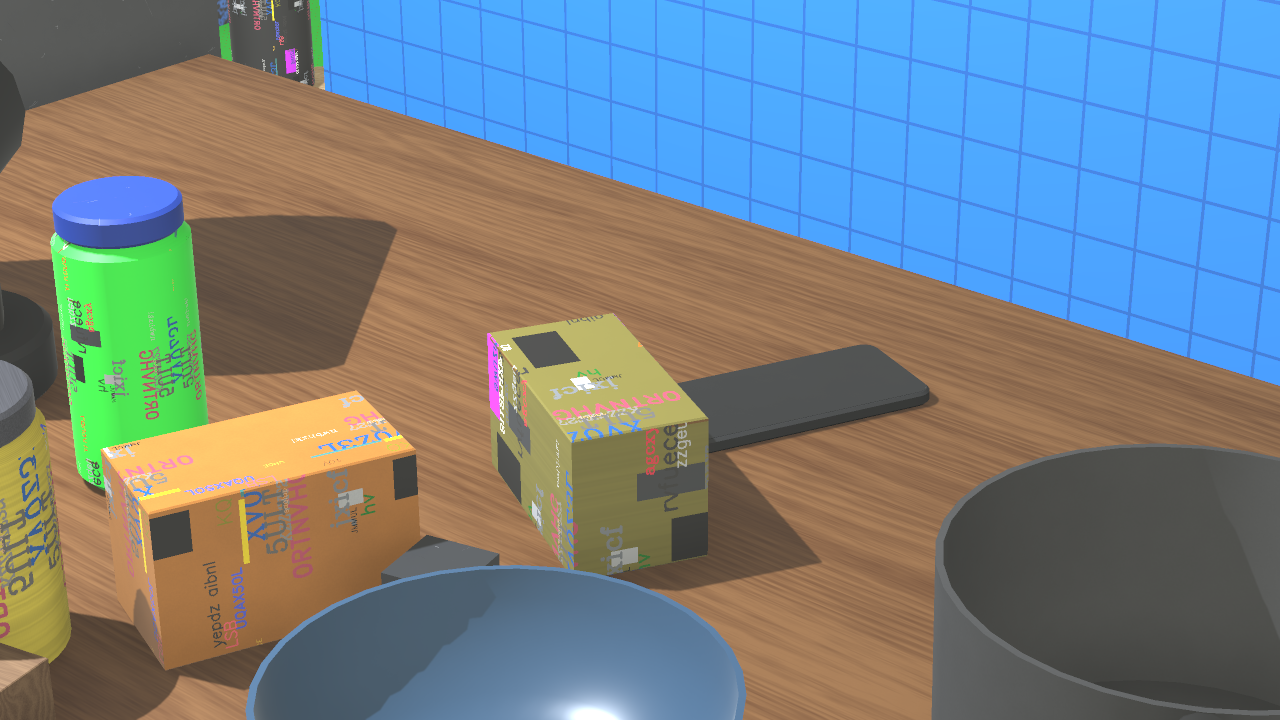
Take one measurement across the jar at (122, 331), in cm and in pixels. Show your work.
True size ~ 6.5 cm
Endpoints: (62, 339), (198, 323)
Size in the image = sqrt((198 - 62)**2 + (339 - 323)**2) = 137 px
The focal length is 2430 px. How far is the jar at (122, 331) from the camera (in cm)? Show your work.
Distance = focal length * true size / size in the image = 2430 * 6.5 / 137 = 115.3 cm
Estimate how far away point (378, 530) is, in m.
1.08
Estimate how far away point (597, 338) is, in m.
1.19
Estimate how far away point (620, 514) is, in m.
1.12
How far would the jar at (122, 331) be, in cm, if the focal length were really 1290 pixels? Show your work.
Distance = focal length * true size / size in the image = 1290 * 6.5 / 137 = 61.2 cm
